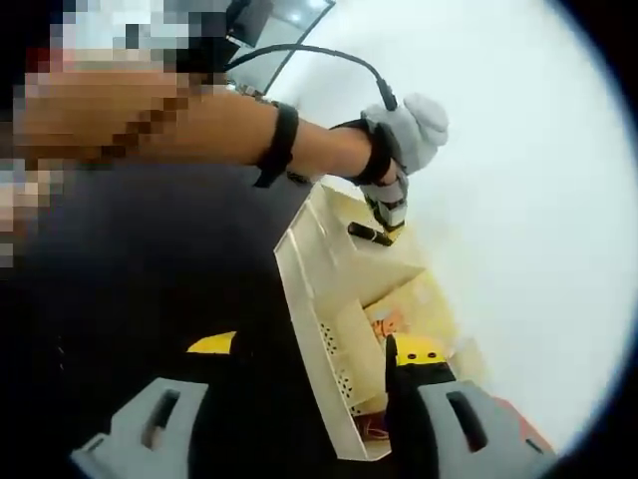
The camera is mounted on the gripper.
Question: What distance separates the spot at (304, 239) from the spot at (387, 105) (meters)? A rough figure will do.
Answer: Roughly 0.20 meters

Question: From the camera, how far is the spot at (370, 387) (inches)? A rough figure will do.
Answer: Roughly 8 inches

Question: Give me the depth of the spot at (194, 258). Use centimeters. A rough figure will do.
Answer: Roughly 26 centimeters

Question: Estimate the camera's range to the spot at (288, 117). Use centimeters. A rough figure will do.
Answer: Roughly 14 centimeters

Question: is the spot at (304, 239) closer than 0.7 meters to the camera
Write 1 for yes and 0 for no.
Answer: 1

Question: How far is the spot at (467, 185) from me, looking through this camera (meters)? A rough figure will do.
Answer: Roughly 0.29 meters

